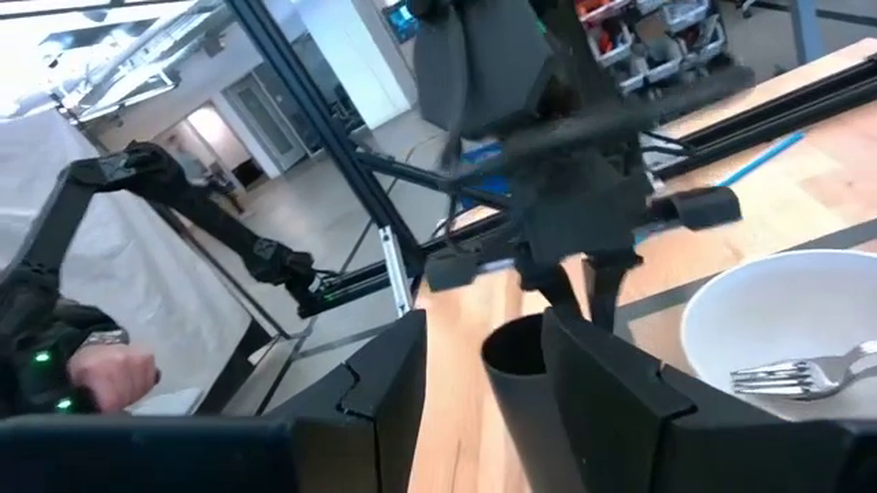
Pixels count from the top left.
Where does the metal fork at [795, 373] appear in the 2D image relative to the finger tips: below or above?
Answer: below
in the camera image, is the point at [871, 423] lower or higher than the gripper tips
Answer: lower
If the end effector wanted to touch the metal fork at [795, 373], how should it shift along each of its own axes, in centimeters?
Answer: right: 23.9 centimeters; down: 13.5 centimeters; forward: 16.4 centimeters
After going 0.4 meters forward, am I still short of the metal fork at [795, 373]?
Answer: no
